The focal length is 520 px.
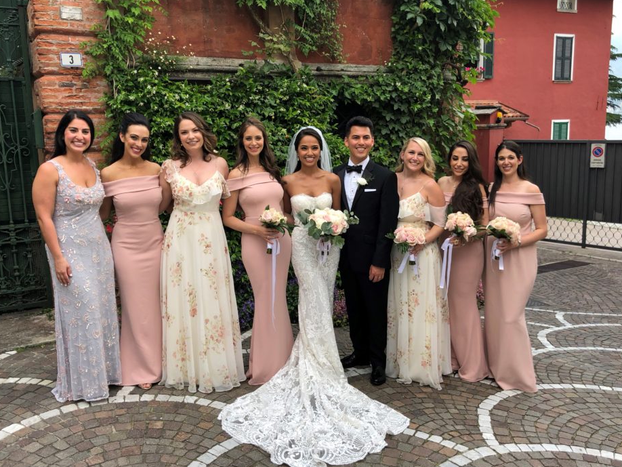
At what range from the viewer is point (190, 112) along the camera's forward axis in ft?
15.2

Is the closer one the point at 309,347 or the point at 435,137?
the point at 309,347

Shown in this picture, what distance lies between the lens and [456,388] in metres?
4.74

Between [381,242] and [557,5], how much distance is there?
20.8 metres

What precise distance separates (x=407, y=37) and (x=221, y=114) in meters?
3.26

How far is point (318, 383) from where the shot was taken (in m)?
4.30

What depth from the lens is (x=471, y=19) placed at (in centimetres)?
791

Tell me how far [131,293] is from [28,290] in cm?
292

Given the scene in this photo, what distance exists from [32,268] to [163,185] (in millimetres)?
3179

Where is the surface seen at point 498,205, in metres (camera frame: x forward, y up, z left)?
(4.75, 0.26, -1.73)

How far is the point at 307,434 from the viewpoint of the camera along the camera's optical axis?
3810mm

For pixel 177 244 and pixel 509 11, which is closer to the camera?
pixel 177 244

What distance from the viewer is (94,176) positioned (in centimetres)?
454

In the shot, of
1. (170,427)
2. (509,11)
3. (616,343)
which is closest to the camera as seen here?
(170,427)

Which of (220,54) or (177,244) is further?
(220,54)

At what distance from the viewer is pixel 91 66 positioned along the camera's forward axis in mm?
6003

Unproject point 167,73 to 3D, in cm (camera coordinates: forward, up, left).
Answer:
(644, 200, 180)

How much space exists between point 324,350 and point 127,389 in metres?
1.82

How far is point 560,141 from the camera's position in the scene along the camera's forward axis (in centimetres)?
1234

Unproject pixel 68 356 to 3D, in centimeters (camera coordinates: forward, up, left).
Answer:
(448, -106, 208)

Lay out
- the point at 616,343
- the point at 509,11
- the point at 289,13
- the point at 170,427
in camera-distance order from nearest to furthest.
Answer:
the point at 170,427 < the point at 616,343 < the point at 289,13 < the point at 509,11

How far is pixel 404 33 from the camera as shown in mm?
7906

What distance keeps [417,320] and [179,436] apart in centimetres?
226
